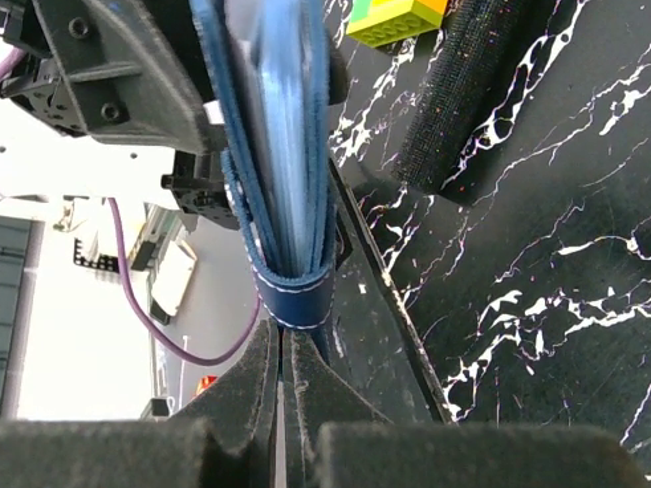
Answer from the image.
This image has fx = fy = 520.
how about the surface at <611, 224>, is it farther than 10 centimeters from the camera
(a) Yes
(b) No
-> a
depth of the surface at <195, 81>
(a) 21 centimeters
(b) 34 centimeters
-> a
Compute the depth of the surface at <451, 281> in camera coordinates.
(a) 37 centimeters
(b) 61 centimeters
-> a
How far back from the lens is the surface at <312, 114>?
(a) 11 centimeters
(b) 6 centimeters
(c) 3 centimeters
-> a
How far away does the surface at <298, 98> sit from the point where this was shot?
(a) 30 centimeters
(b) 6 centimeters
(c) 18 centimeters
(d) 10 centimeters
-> d
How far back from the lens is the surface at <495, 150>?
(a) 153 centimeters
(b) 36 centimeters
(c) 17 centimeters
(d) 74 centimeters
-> b
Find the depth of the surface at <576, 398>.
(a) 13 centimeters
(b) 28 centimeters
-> b
